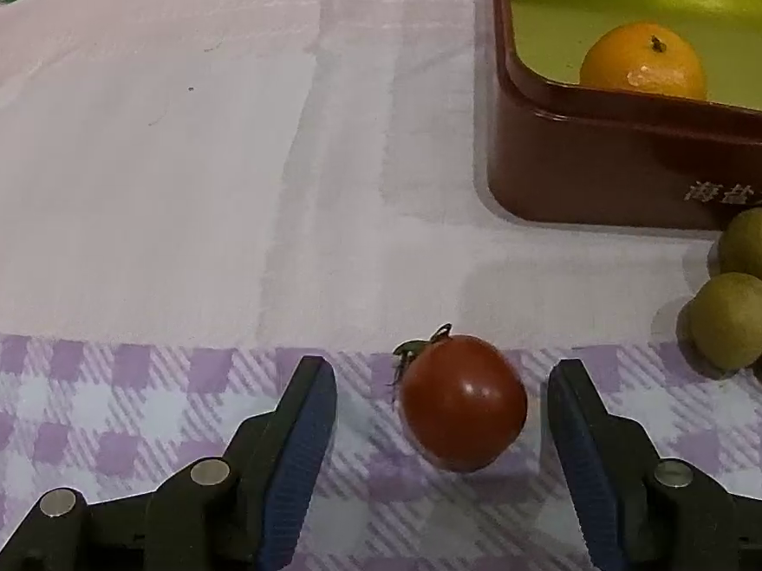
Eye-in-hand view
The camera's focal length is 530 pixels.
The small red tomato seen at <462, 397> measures 2.6 centimeters across.
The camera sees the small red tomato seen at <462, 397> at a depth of 10.5 centimeters.
